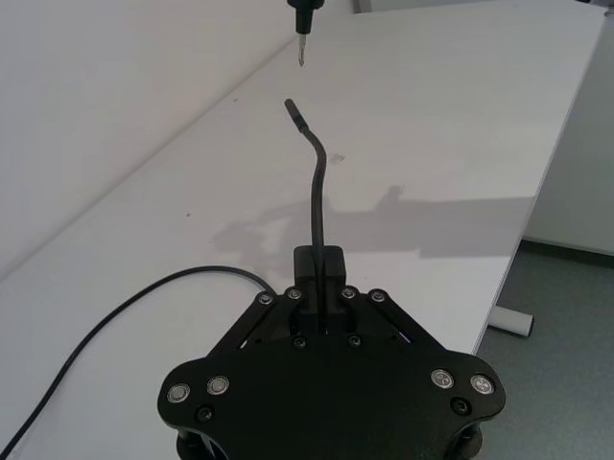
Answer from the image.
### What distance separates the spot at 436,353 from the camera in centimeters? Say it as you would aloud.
Eleven centimetres.

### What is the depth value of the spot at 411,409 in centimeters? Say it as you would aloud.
Nine centimetres.

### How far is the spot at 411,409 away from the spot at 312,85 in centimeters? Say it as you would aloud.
Fifty-nine centimetres.

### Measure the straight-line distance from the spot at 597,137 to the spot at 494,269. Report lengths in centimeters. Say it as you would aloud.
Seventy-one centimetres.

